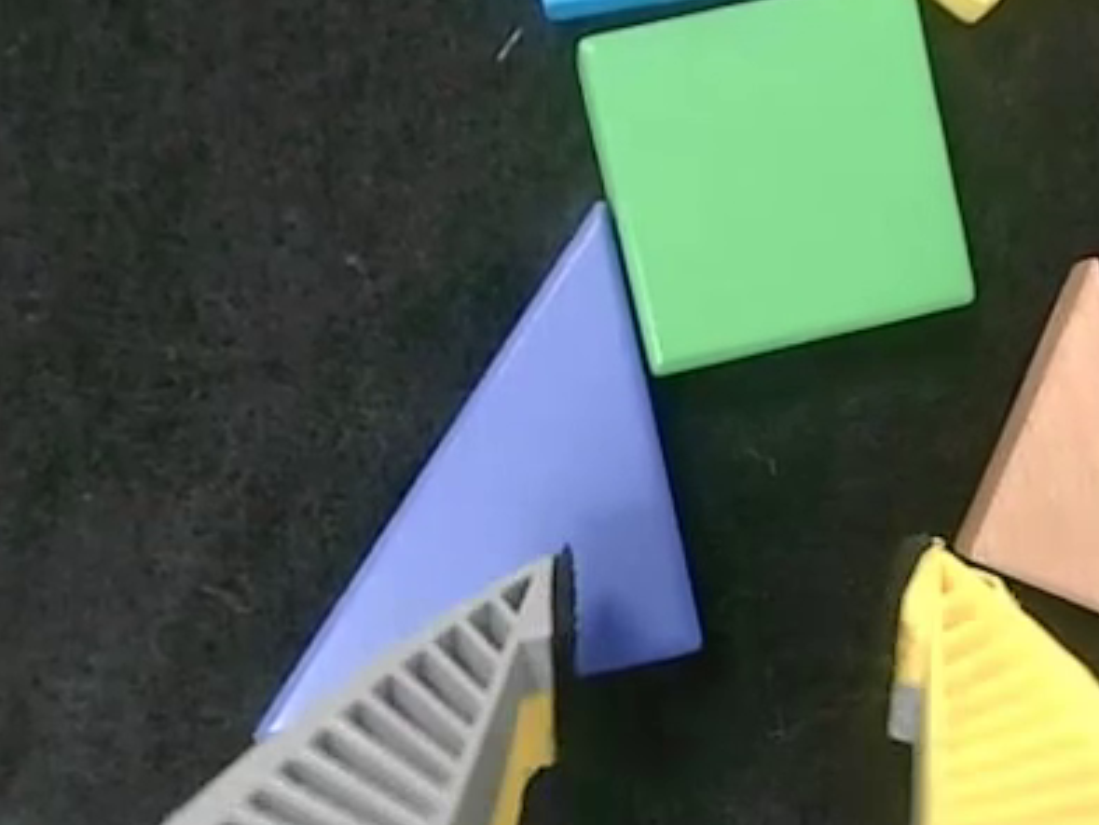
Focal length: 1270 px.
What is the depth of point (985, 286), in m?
0.14
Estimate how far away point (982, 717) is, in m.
0.10
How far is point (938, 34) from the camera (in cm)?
14.1
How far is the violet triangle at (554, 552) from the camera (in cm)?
13.1
